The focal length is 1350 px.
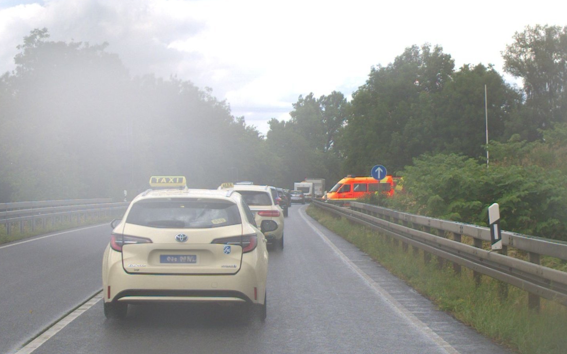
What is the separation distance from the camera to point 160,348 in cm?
1289

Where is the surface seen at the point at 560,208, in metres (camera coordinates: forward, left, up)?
(39.93, -8.12, -0.91)

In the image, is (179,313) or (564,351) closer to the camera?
(564,351)

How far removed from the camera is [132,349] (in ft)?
42.2

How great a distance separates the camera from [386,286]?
20280 millimetres

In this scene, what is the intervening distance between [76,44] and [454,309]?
2572 inches

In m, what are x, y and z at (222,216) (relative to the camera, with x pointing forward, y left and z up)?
(14.33, 0.65, -0.41)

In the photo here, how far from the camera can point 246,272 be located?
44.4 feet

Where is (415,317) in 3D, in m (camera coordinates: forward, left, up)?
(15.68, -1.52, -1.62)

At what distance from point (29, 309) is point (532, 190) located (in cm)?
2607

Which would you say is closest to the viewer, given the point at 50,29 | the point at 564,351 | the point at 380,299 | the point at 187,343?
the point at 564,351

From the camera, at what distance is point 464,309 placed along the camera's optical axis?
16228mm

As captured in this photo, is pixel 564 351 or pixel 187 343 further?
pixel 187 343

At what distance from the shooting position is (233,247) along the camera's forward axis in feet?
44.5

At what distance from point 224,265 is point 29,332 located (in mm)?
2068

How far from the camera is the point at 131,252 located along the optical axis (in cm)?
1357

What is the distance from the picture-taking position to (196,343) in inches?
505

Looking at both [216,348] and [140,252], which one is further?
[140,252]

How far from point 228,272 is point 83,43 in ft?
207

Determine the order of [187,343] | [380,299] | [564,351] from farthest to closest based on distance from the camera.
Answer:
[380,299] → [187,343] → [564,351]

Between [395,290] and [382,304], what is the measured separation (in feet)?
7.37

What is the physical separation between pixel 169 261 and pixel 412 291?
6592 mm

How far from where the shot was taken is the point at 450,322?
1510 centimetres
